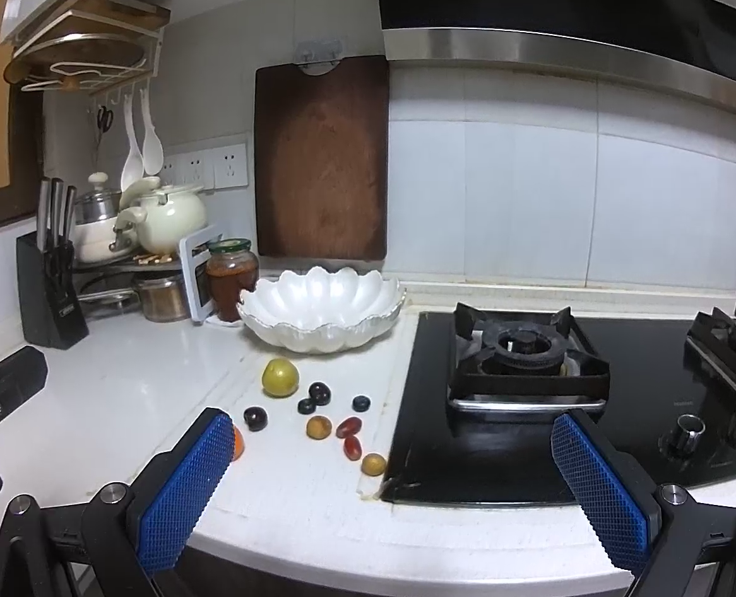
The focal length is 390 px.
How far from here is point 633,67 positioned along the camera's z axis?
45.1 cm

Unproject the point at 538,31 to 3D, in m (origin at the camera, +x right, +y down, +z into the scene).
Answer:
(0.256, -0.414, 0.453)

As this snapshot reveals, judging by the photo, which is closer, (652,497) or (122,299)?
(652,497)

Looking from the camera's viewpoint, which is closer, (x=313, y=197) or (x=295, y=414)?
(x=295, y=414)

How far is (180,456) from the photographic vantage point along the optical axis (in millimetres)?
81

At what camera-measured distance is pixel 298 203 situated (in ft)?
2.415

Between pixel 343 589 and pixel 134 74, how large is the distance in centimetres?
93.6

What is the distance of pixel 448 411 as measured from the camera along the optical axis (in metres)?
0.440

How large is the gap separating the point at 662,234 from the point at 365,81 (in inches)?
26.28

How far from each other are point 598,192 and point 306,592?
774mm

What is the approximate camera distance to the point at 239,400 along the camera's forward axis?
48.0cm

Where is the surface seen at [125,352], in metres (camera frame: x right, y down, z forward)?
(-0.438, 0.097, 0.599)

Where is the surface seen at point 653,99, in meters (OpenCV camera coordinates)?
(0.552, -0.393, 0.533)

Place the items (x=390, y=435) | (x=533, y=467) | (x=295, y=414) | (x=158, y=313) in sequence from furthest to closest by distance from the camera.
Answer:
(x=158, y=313) → (x=295, y=414) → (x=390, y=435) → (x=533, y=467)

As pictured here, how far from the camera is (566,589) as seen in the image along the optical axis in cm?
21.8

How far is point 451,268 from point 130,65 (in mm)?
804

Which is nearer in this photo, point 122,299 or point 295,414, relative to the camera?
point 295,414

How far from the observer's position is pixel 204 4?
0.592 meters

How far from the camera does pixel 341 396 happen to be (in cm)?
48.9

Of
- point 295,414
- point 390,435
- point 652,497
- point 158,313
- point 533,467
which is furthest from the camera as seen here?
point 158,313

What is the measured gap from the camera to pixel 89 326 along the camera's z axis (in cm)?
70.5

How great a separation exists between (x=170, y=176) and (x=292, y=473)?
2.440 ft

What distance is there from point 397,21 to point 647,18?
0.422 metres
